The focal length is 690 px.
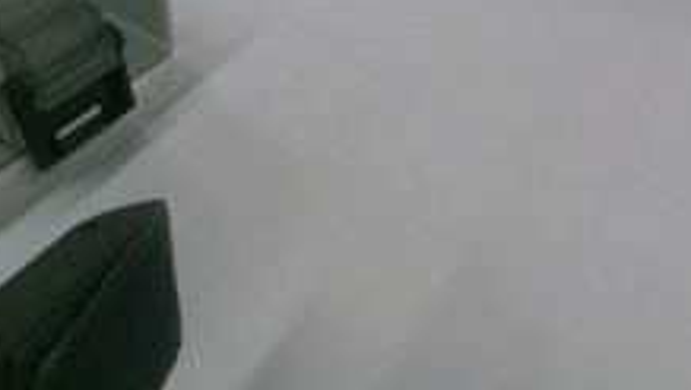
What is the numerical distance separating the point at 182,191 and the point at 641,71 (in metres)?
0.14

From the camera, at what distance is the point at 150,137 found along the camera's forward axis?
0.562 ft

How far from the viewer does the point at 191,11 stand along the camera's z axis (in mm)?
204

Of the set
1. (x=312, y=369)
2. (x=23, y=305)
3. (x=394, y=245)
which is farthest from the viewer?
(x=394, y=245)

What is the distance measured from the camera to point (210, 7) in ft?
0.68

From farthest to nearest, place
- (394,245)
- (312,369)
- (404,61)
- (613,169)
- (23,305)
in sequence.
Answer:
(404,61) → (613,169) → (394,245) → (312,369) → (23,305)

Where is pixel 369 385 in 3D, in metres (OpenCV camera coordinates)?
(0.005, 0.037, 0.135)

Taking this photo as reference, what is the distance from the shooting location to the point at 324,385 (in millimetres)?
134

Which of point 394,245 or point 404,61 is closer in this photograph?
point 394,245

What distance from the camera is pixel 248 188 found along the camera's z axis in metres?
0.16

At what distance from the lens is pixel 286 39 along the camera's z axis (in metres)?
0.20

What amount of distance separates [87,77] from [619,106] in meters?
0.14

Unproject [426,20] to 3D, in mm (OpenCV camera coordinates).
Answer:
(25, -54, 213)

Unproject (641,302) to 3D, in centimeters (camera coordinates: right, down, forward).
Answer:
(6.8, 2.5, 15.3)

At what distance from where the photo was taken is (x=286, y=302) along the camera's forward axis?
0.14 m

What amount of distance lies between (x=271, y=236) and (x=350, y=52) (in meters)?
0.07

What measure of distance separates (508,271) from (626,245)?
0.106ft

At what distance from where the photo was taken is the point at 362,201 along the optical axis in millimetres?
164

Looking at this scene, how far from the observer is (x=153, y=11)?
172 millimetres

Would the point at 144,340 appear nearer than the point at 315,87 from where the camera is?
Yes

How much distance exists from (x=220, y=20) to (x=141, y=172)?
0.06 m

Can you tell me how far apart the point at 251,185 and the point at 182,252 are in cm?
2.4
